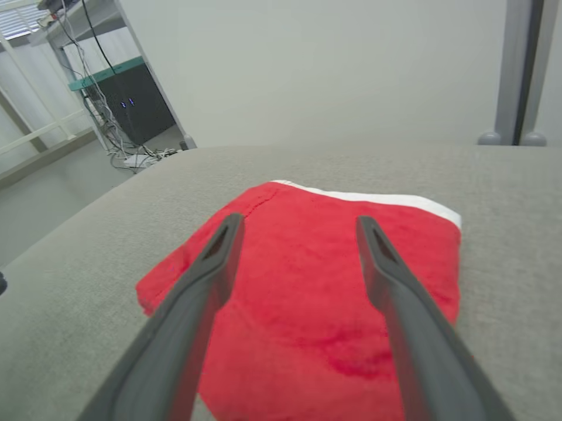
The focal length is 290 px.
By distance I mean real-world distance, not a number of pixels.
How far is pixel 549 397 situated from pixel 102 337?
28.2 centimetres

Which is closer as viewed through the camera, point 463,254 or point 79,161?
point 463,254

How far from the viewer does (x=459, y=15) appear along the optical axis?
0.449 m

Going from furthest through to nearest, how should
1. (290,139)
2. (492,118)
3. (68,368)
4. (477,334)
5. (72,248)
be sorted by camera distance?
(290,139) → (492,118) → (72,248) → (68,368) → (477,334)

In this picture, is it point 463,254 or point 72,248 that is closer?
point 463,254

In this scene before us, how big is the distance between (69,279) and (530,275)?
1.302 feet

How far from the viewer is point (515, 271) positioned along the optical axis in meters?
0.165

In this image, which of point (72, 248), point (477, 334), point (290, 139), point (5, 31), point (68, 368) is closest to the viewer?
point (477, 334)

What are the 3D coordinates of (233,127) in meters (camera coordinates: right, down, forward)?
(-0.150, -0.267, 0.923)

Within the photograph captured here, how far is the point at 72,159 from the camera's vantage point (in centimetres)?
195.1

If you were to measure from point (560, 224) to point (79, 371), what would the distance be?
0.355m

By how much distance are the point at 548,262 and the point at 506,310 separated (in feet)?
0.159

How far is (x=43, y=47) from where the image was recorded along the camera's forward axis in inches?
70.97

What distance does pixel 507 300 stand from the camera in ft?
0.502

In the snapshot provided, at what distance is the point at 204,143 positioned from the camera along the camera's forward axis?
1.071 meters

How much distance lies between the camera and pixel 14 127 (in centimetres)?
183.8

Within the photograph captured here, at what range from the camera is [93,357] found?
21.6cm

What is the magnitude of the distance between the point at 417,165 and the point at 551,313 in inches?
7.39

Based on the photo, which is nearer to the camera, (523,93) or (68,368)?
(68,368)

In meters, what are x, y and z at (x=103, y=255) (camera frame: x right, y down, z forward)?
(-0.193, 0.049, 0.326)

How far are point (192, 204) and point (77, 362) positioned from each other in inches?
7.64

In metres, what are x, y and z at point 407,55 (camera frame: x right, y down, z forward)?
(0.245, -0.302, 0.530)

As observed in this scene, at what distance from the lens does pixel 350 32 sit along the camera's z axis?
562 mm
